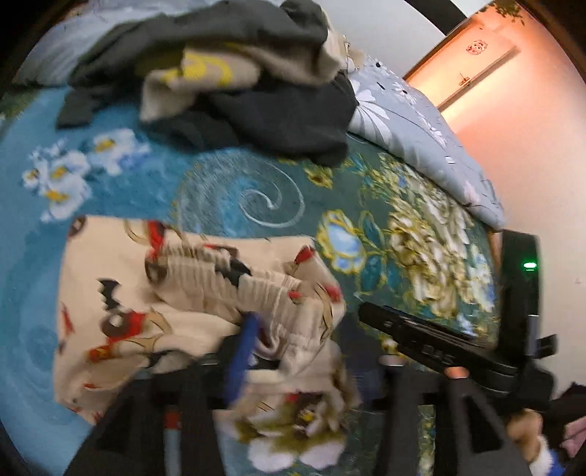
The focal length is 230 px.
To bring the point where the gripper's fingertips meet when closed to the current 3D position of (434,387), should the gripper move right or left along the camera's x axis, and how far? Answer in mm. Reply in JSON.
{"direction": "right", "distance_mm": 50}

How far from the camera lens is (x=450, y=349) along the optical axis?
0.09 meters

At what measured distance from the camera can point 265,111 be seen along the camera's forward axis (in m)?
0.24

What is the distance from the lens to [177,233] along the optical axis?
0.19 metres

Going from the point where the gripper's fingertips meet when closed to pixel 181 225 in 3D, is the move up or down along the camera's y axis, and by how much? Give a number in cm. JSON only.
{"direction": "up", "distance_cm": 6.7}

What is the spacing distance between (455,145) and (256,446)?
994mm

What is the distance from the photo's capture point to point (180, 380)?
6.3 centimetres

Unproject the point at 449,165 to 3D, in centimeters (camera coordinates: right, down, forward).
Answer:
(40.4, -24.1, 45.6)

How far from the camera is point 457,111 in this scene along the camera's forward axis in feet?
5.06

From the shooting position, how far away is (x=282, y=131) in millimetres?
260

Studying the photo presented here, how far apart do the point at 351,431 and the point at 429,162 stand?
54.4cm

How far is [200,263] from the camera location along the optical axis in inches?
5.84

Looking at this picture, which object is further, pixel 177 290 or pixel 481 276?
pixel 481 276

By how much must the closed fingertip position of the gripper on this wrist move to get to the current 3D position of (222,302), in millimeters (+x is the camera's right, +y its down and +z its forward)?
(-53, -2, 24)

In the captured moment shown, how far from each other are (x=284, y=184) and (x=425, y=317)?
284 millimetres

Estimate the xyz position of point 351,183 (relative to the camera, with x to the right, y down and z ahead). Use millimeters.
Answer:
(87, -114, 327)

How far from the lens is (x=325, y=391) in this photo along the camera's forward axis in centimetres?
20.0

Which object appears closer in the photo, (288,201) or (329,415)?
(329,415)

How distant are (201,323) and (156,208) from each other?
0.13 m

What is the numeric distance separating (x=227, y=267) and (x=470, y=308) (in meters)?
0.50

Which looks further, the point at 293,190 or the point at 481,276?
the point at 481,276

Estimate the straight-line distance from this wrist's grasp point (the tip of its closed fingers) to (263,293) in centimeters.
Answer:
3.2

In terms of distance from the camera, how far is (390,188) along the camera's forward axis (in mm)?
372

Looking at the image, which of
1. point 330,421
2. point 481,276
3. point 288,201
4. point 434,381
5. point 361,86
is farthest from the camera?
point 481,276

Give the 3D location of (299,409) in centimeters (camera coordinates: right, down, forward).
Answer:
(0.4, 14.6, 18.2)

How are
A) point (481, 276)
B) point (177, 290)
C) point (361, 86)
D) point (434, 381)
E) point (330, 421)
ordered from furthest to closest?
point (481, 276) > point (361, 86) > point (330, 421) > point (177, 290) > point (434, 381)

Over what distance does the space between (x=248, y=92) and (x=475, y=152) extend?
237.6 centimetres
